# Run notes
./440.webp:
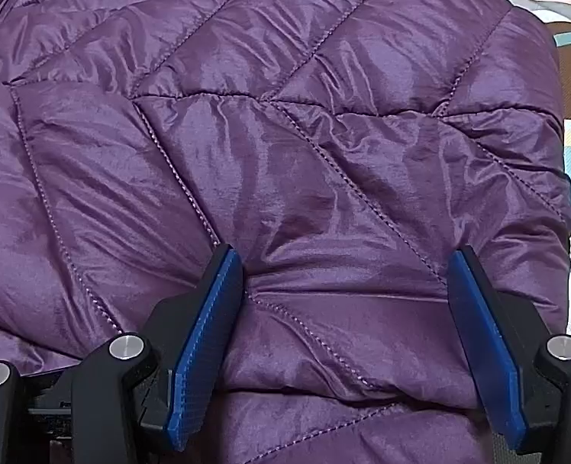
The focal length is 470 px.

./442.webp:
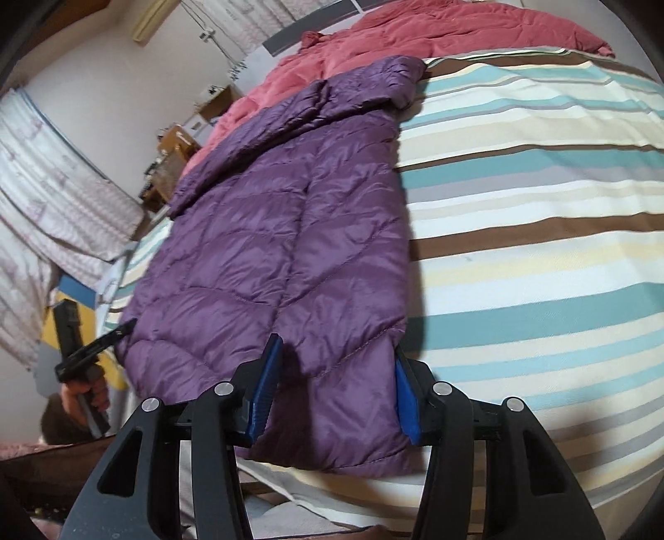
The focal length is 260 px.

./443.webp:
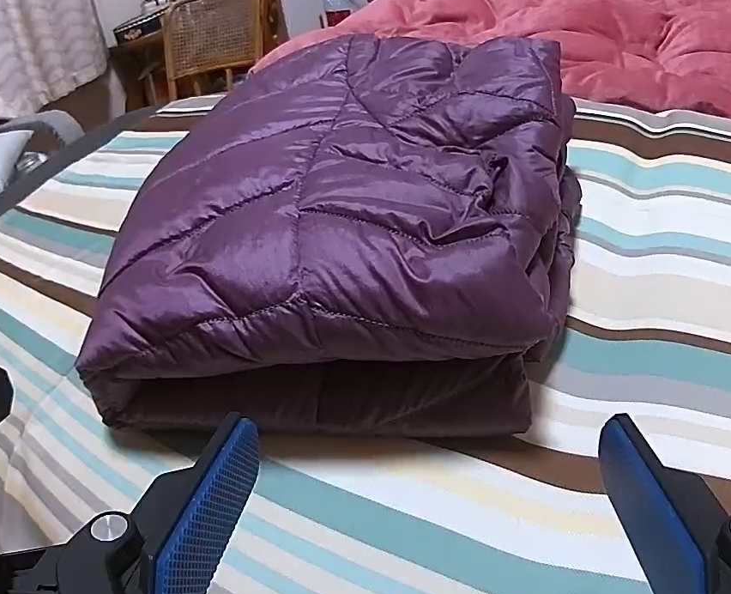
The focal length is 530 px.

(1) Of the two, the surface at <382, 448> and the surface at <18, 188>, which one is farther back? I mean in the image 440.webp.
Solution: The surface at <18, 188> lies farther out.
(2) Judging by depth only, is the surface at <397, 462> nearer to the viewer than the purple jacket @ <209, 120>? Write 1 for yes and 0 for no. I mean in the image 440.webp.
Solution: 1
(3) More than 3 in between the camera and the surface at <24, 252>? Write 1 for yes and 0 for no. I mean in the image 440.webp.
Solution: 1
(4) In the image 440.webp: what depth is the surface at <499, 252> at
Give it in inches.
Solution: It's roughly 4.3 in from the lens.
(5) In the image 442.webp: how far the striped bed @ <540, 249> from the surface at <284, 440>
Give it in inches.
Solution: 6.3 in
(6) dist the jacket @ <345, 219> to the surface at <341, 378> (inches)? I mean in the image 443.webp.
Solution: About 2.5 in apart.
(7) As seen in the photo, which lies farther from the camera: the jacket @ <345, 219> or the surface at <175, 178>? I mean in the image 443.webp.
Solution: That would be the surface at <175, 178>.
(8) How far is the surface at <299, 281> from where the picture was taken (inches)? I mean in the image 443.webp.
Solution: About 7.4 in.
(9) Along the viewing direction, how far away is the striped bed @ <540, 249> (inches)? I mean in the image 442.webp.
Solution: 4.1 in, roughly.
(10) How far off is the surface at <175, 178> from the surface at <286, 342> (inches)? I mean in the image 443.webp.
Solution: Just about 5.7 in.
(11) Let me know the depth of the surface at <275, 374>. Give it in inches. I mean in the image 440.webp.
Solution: 3.9 in.
